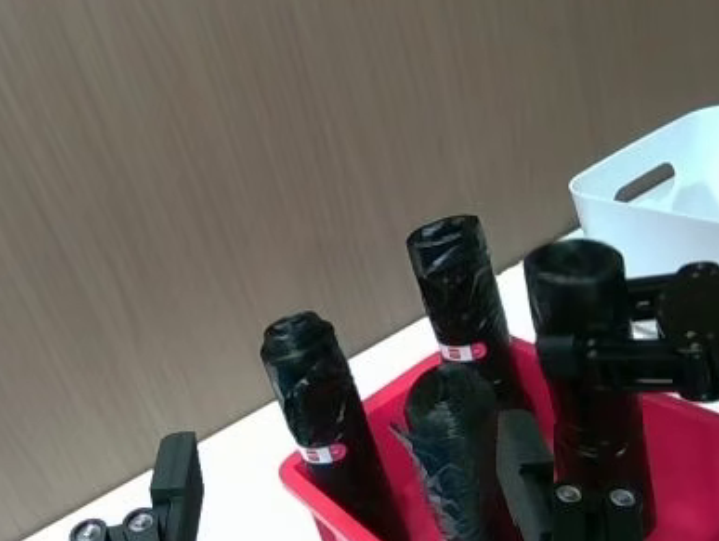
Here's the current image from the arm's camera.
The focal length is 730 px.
Work out how far the spot at pixel (x=84, y=387) is from the camera's viewpoint. Answer in centimeters. Roughly is fine. Tell me briefly. Roughly 53 cm.
Where along the depth axis is the spot at pixel (x=361, y=322), counting from the camera (centimeters)? Roughly is fine. Answer in a sentence. The spot at pixel (x=361, y=322) sits about 65 cm away.
In this picture, how far from the camera is the spot at pixel (x=223, y=391) (centimeters)? Roughly is fine. Tell me briefly. Roughly 59 cm from the viewpoint.
am i right that the spot at pixel (x=277, y=65) is further from camera than the spot at pixel (x=530, y=171) no
Please report the distance between the lens and the spot at pixel (x=515, y=28). Answer in centimeters. Roughly is fine. Tell me briefly. Approximately 65 cm.
distance from the spot at pixel (x=84, y=387) to the spot at pixel (x=361, y=322) (centimeters)? Roughly is fine. Answer in a sentence. They're about 23 cm apart.
The spot at pixel (x=36, y=166): more than 100 cm from the lens or not? no
I'd like to know the distance between the spot at pixel (x=515, y=28) and the spot at pixel (x=36, y=166). Answer in centimeters. Roughly is fine. Tell me briefly. 43 cm or so.
